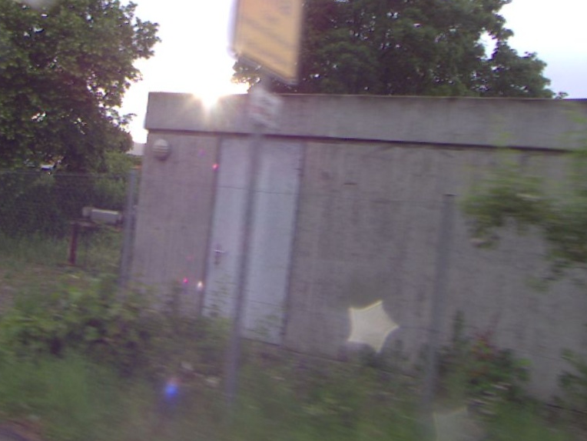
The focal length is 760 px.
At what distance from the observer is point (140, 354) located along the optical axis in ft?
19.8

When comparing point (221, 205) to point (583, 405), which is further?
point (221, 205)

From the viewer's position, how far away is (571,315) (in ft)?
27.6

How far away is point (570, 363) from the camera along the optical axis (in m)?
8.37

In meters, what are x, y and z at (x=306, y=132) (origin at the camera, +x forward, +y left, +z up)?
(9.65, -0.14, 1.05)

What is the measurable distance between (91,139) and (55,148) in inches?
58.0

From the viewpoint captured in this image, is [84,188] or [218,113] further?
[84,188]

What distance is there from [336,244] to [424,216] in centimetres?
111

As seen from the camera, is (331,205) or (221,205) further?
(221,205)

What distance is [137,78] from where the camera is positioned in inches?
830

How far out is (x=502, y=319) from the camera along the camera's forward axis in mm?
8661

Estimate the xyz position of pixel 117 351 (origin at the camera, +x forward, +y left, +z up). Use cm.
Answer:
(586, 140, -99)

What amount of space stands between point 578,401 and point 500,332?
995 millimetres

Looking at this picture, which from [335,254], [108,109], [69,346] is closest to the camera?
[69,346]

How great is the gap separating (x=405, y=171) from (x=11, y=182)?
44.1ft

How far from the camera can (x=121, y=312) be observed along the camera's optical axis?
19.4 ft

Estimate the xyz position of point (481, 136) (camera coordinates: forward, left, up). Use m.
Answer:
(8.82, -2.05, 0.90)

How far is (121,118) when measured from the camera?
22.5m

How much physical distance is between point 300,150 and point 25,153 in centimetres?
1257

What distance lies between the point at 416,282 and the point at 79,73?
13.1 meters

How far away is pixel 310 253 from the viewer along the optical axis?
9.58 metres

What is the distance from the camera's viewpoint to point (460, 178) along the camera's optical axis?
29.2 ft

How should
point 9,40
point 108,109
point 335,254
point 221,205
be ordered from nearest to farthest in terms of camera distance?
point 335,254, point 221,205, point 9,40, point 108,109
